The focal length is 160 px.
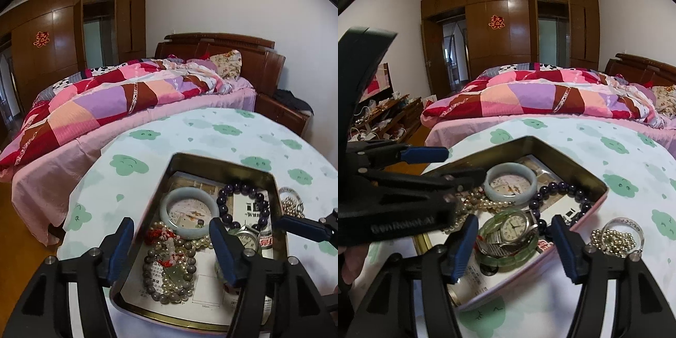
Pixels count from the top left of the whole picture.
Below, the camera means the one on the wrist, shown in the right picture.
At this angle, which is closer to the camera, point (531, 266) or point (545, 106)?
point (531, 266)

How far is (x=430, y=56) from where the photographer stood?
2.446 meters

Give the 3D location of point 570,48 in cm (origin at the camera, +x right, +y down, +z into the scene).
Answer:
(117.1, -234.0, 221.9)

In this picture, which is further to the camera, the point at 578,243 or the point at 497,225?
the point at 497,225

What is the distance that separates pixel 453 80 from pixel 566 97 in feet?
12.888

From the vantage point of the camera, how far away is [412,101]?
1.746 metres

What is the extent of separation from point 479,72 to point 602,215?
334.2 cm

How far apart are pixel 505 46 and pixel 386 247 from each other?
3.322 metres

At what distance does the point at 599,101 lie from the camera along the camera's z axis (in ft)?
2.568

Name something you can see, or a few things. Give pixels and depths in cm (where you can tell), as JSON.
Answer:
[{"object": "green bangle", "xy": [515, 258]}, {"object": "silver ball chain", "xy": [617, 240]}, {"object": "wristwatch", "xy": [515, 227], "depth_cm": 14.7}, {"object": "pale jade bangle", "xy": [510, 196]}, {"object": "dark purple bead bracelet", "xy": [559, 186]}, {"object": "cluttered shelf", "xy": [385, 114], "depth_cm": 139.7}]

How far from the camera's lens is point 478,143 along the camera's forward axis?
0.306m

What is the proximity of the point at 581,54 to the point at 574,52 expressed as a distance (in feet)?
0.599

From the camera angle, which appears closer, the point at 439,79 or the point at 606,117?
the point at 606,117

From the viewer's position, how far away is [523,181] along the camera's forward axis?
0.227 metres

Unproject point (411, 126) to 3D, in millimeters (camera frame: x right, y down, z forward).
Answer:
(-1281, -583, 1809)

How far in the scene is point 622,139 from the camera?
0.298m

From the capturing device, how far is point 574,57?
234.8 cm

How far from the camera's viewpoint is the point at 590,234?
15.6 cm
